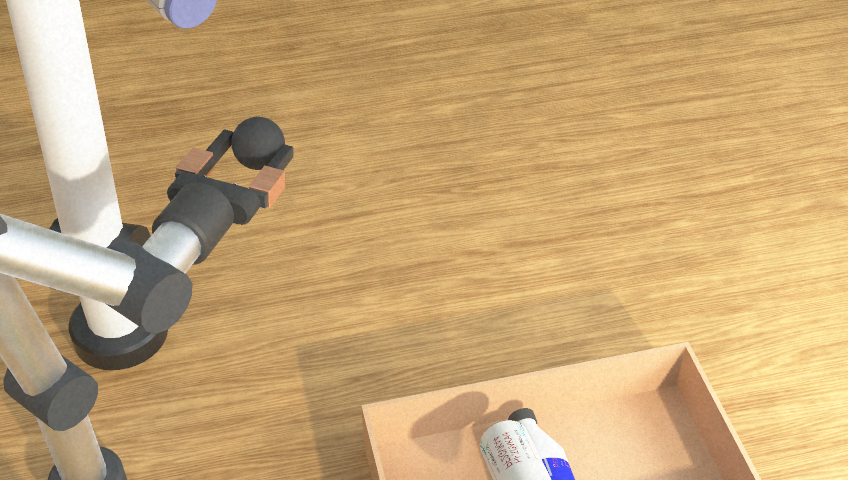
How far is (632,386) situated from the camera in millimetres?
1315

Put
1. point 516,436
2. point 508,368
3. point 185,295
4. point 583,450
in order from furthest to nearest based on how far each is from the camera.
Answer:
point 508,368, point 583,450, point 516,436, point 185,295

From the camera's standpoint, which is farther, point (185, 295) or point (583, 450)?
point (583, 450)

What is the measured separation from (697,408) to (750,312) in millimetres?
199

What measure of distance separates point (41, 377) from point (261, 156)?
1.026ft

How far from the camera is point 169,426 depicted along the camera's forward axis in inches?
51.17

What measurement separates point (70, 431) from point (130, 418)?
184 mm

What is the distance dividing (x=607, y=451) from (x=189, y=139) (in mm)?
781

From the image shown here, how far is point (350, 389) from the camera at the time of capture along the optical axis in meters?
1.34

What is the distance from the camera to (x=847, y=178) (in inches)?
62.94

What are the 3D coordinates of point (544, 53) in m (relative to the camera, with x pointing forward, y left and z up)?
(1.815, -0.194, 0.300)

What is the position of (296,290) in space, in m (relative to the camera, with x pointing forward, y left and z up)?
(1.450, 0.164, -0.065)

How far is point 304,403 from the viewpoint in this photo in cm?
132.2

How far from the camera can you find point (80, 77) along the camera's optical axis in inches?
44.43

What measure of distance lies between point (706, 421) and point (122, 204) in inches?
32.80

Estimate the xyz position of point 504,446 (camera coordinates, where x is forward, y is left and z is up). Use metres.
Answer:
(1.147, -0.082, -0.210)

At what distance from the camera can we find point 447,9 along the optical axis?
6.254 feet

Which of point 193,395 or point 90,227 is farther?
point 193,395

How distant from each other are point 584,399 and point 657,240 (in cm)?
30.1

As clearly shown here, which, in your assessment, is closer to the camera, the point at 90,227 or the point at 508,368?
the point at 90,227

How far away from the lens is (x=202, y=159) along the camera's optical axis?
1.16 m

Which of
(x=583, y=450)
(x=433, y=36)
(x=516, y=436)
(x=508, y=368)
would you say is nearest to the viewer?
(x=516, y=436)

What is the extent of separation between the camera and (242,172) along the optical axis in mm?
1613
